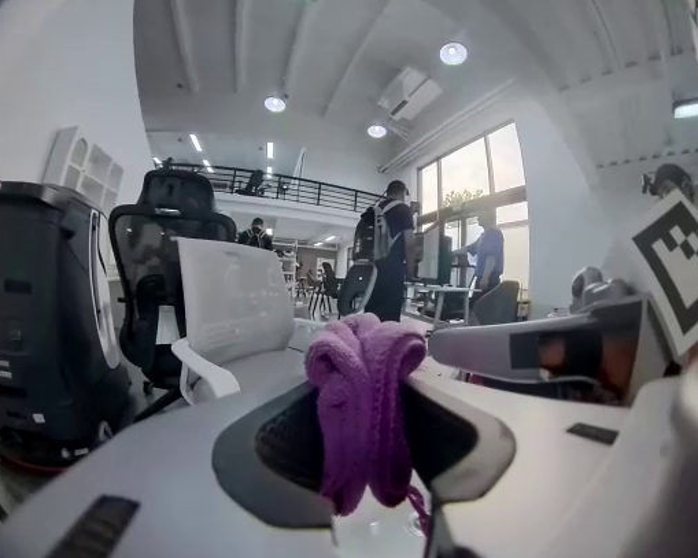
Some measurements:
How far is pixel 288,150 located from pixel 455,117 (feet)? 15.8 ft
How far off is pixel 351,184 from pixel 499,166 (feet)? 13.9 ft
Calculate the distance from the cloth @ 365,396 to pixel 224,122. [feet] 23.2 ft
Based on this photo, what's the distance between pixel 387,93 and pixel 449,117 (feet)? 5.2 ft
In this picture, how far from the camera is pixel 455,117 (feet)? 12.0 ft
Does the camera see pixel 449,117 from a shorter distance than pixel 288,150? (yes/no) Yes
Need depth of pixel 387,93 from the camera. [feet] 12.7 ft
